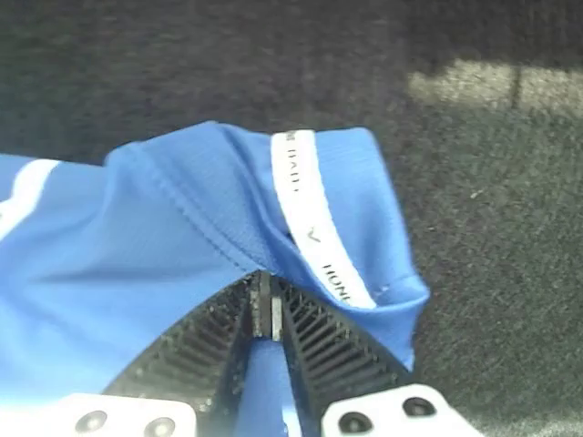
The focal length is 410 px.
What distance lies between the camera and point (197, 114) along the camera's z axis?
0.434ft

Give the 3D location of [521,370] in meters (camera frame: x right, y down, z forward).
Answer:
(0.079, 0.053, 0.140)

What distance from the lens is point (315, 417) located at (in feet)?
0.257

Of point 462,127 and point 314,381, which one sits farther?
point 462,127

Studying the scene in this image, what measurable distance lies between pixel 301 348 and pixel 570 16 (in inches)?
5.51

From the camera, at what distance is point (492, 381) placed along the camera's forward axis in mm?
139

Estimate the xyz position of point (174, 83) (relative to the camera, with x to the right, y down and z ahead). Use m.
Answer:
(-0.036, -0.041, 0.132)

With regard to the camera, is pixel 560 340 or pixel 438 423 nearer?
pixel 438 423

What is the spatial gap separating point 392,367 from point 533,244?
8.0 centimetres

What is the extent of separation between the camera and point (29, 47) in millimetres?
128

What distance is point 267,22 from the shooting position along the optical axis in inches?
5.24

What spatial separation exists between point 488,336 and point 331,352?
0.072 meters

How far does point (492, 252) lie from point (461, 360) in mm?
37

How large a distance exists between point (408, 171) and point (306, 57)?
0.050m

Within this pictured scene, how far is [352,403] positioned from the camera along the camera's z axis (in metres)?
0.076

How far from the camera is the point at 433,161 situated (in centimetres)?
13.7

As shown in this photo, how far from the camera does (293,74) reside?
134 millimetres

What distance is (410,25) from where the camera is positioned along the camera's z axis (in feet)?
0.445

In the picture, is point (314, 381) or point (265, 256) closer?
point (314, 381)

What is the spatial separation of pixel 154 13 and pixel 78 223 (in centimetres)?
6.9

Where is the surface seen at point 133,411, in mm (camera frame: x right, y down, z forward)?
(-27, 35, 74)
